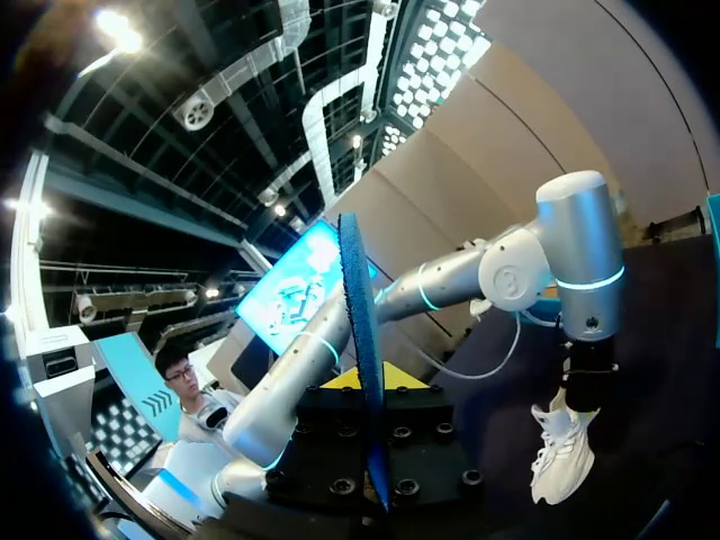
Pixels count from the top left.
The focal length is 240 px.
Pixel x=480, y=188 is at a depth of 2.19 metres.
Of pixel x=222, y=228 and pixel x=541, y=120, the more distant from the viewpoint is pixel x=222, y=228.
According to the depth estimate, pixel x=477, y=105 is 1.65 metres from the camera.
